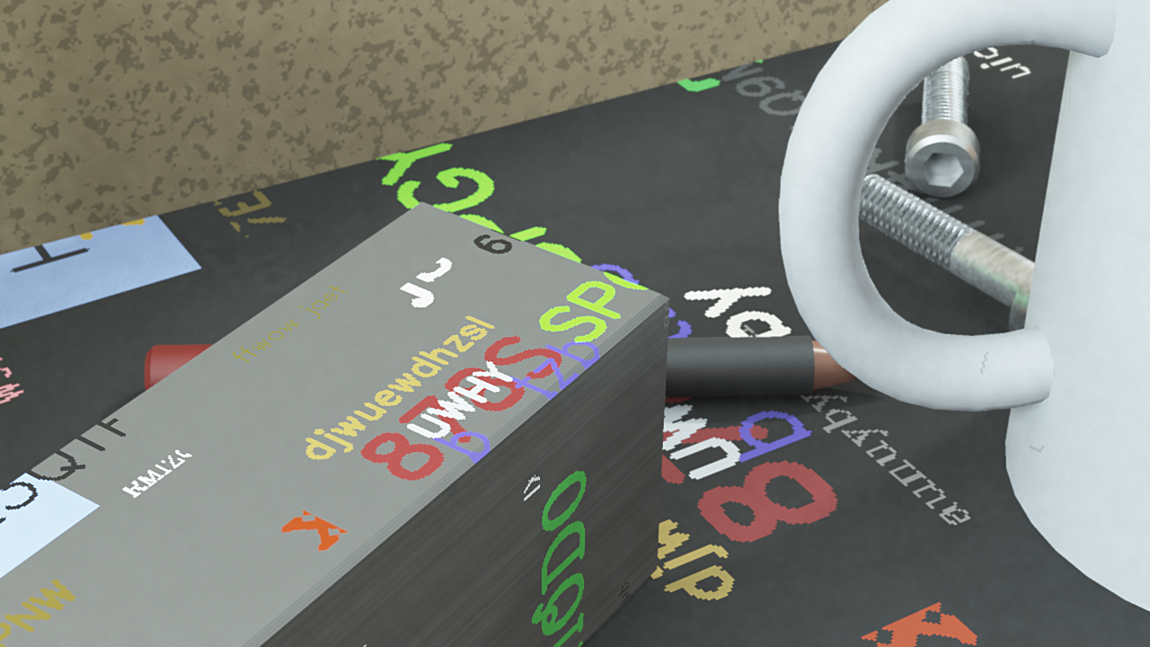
the bolt at (943, 137) camera range:
346 millimetres.
lens-to-point at (603, 243) distance:
341 millimetres.
measured depth of the point at (116, 226):
343 millimetres.
the point at (1058, 241) camera distance:
265 millimetres.
the point at (536, 47) depth (from camera):
367 millimetres.
distance the bolt at (943, 137) to the point at (1058, 241):
84 millimetres.
closer: the point at (784, 412) or the point at (1145, 119):
The point at (1145, 119).
